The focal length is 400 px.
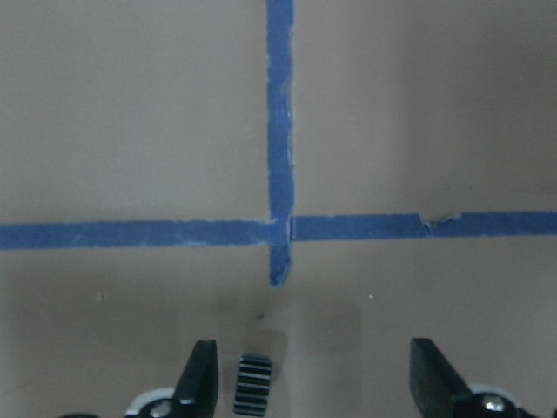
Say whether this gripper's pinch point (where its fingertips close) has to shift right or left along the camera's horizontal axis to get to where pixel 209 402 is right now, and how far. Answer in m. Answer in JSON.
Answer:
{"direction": "left", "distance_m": 0.037}

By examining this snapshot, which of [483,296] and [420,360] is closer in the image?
[420,360]

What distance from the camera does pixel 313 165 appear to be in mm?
155

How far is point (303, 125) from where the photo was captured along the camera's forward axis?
15.3 centimetres

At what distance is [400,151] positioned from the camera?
0.16 m

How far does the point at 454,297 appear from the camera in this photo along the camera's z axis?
0.17 m

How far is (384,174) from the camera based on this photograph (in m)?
0.16

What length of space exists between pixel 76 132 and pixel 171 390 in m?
0.11

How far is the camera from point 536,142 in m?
0.16

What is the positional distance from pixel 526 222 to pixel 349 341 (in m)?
0.09

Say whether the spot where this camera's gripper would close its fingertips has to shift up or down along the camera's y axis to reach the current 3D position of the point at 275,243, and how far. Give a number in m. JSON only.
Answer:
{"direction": "up", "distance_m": 0.045}

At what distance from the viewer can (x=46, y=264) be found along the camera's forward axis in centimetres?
15.5

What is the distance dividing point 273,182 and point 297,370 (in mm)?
78

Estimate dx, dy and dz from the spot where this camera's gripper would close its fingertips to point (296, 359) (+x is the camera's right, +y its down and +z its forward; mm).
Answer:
(-6, 3, 4)

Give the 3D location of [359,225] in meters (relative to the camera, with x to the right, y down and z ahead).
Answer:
(0.031, 0.006, 0.159)

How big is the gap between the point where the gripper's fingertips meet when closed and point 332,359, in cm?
1.0

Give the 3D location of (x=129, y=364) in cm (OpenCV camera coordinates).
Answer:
(-6.1, 6.2, 16.2)

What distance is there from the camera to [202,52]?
148 millimetres

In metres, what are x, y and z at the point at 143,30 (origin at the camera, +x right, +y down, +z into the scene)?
(-0.050, -0.065, 0.146)

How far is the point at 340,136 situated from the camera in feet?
0.51

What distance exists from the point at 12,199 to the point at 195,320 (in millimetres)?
83

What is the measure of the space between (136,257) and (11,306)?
0.172 feet

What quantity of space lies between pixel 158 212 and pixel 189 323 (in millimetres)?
46
